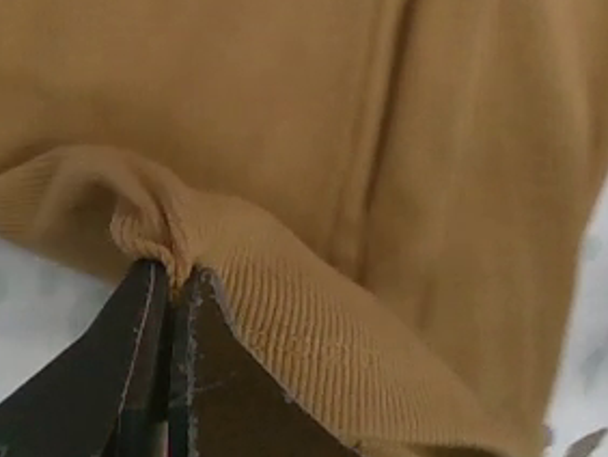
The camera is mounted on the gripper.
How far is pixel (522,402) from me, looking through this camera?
27.8 centimetres
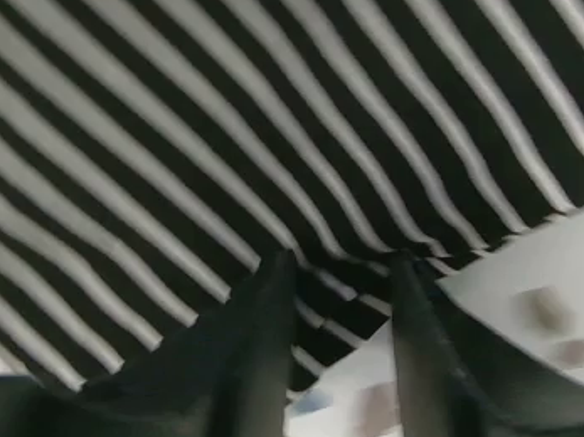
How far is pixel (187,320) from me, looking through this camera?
17.5 centimetres
